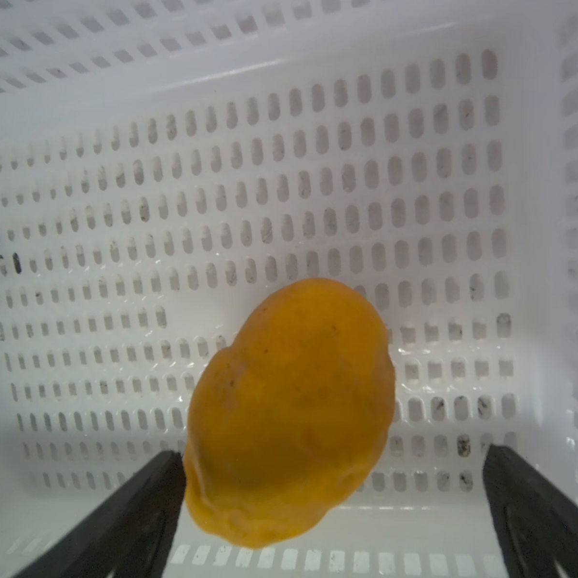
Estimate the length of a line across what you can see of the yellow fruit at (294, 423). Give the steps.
Real size ≈ 6.1 cm
Opposite edges: (215, 355), (362, 482)
Apparent size = sqrt((362 - 215)^2 + (482 - 355)^2) = 194 px
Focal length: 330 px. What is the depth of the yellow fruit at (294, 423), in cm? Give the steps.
Depth = focal length * real size / apparent size = 330 * 6.1 / 194 = 10.4 cm
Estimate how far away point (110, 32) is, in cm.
12.0
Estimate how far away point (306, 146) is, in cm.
13.9
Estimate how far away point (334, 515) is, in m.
0.159
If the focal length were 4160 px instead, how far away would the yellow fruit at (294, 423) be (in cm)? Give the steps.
Depth = focal length * real size / apparent size = 4160 * 6.1 / 194 = 130.8 cm
